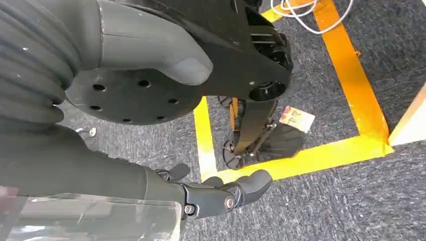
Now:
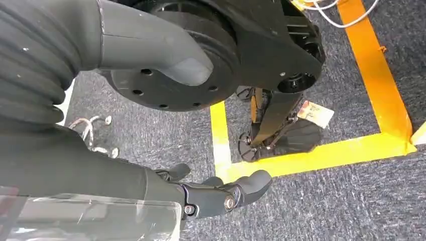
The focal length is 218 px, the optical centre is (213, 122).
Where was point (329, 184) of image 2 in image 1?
[313, 188]
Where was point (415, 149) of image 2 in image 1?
[393, 150]
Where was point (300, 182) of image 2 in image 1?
[285, 188]
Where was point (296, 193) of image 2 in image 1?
[281, 199]
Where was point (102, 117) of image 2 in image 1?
[86, 129]
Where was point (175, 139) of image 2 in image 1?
[160, 149]
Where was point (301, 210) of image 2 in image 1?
[287, 216]
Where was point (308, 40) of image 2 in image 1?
[275, 48]
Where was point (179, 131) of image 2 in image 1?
[164, 141]
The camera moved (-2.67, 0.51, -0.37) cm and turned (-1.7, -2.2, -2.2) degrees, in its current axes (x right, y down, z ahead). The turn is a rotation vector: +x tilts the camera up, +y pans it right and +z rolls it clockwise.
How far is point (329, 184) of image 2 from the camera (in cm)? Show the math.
Same point in image 1: (313, 188)
Lens distortion: small
Without the rotation = (313, 188) rotated by (1.7, 2.2, 2.2) degrees = (320, 186)
Shift in x = 320 - 329 = -9 px, too small to triangulate
Estimated depth: about 56.0 cm
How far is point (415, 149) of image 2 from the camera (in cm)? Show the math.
Same point in image 1: (393, 150)
Lens distortion: small
Without the rotation = (393, 150) rotated by (1.7, 2.2, 2.2) degrees = (406, 152)
Shift in x = 406 - 415 = -9 px, too small to triangulate
Estimated depth: about 49.7 cm
